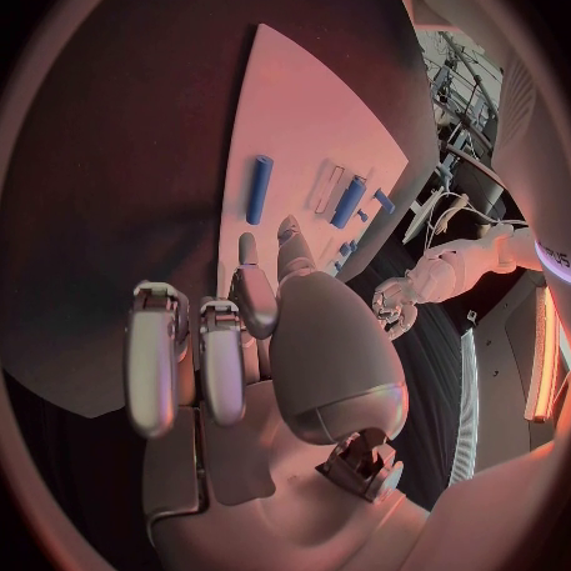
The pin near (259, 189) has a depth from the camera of 0.125 m.
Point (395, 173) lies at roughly 0.280 m from the camera.
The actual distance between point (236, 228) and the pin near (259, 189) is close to 0.046 m.
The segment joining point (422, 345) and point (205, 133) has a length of 2.002 m.
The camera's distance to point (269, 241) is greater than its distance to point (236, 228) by 0.046 m.
